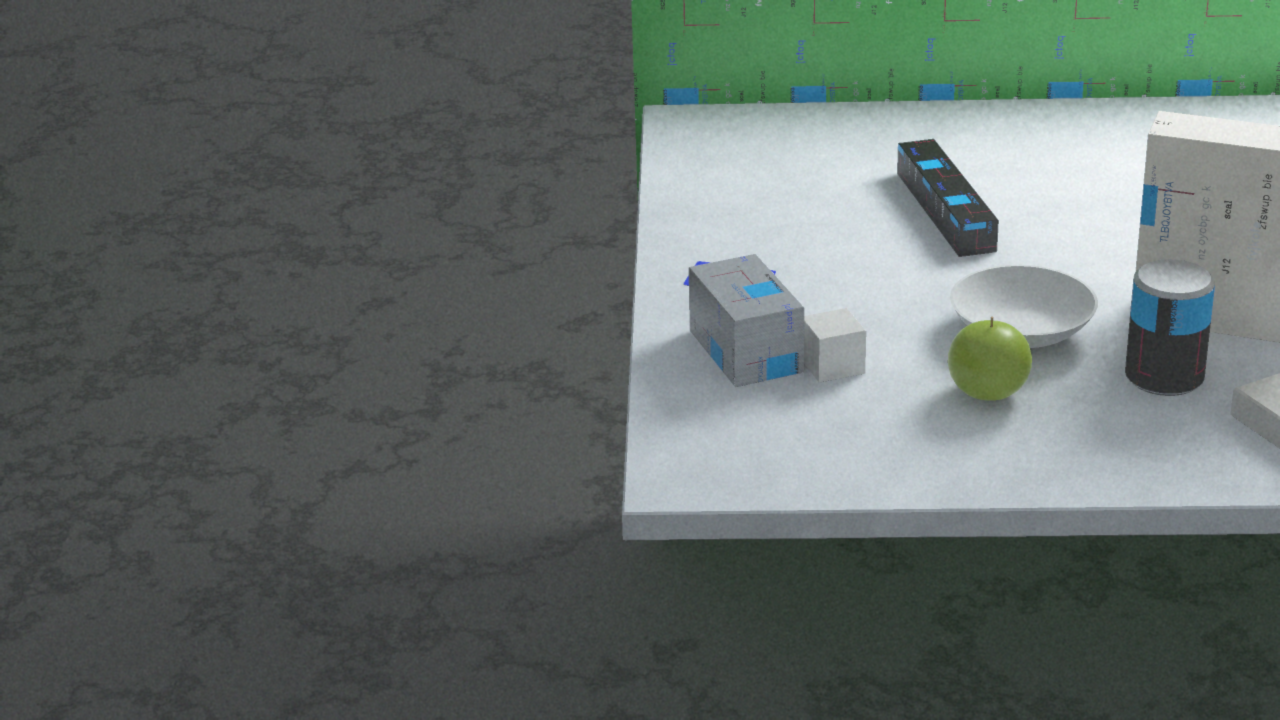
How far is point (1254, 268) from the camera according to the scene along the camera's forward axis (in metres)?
2.228

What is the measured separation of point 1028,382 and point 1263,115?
69.1 cm

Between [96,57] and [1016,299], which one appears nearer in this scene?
[1016,299]

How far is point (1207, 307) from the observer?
7.014 feet

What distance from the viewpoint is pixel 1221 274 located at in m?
2.243

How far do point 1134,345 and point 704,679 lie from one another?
2.756 ft

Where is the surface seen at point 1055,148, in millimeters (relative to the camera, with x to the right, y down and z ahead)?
(474, -241, 2649)

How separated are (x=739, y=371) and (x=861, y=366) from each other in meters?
0.119

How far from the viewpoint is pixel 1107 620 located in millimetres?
2882

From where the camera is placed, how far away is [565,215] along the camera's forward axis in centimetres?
388.8

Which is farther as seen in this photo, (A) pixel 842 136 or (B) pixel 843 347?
(A) pixel 842 136

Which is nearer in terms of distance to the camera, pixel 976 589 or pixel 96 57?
pixel 976 589

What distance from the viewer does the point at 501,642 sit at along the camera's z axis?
9.441 feet

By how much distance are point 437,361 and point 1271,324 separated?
1534 millimetres

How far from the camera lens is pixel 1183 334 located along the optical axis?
213.9 cm

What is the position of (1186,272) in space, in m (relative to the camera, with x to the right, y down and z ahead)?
(0.507, -0.081, 2.155)

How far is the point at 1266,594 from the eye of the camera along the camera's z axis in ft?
9.579
